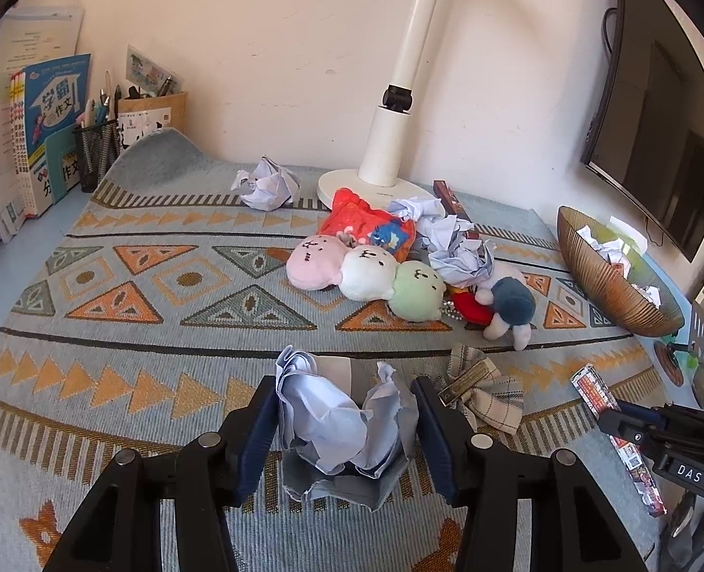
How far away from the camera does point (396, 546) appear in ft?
0.30

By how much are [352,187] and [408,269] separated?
0.570ft

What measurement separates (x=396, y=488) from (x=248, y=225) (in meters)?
0.24

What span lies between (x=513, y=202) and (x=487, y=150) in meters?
0.12

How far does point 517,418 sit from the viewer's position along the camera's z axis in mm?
149

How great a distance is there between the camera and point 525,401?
0.558 ft

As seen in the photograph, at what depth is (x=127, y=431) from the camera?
4.07 inches

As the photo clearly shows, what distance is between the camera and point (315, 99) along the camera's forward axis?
1.137 ft

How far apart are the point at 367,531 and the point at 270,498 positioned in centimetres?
4.5

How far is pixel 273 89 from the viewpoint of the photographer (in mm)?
328

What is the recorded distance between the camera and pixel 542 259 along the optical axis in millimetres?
360

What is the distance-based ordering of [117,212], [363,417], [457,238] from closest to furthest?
[363,417], [457,238], [117,212]

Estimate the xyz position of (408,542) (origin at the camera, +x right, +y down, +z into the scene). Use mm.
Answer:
(26, 113, 95)

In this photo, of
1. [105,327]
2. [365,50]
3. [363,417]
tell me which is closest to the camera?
[363,417]

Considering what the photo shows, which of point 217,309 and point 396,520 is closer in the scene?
point 396,520

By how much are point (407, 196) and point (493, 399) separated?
0.877ft

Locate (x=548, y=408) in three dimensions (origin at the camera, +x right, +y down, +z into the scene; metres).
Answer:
(0.141, 0.084, 0.167)

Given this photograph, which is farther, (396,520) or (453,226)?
(453,226)

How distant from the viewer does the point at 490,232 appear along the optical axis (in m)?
0.38

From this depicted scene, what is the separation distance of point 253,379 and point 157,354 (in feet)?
0.20

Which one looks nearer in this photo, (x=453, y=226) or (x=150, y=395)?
(x=150, y=395)

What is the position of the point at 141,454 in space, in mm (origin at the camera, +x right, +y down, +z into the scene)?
(-98, 77, 98)

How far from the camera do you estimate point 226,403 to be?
132 mm
